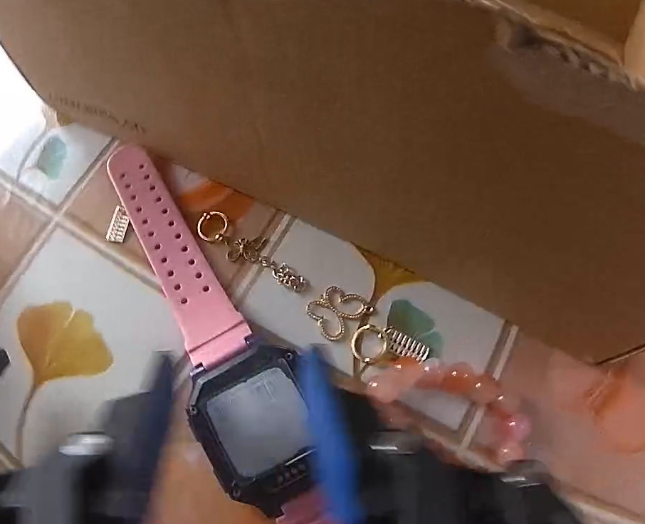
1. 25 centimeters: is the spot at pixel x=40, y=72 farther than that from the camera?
No.
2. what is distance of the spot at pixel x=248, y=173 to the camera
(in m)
0.155 meters.
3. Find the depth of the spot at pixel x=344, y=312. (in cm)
16.1 centimeters.
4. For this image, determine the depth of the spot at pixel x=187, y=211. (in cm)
18.0 centimeters.
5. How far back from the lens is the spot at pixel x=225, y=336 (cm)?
14.8 centimeters.
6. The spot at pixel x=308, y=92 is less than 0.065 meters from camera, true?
No.
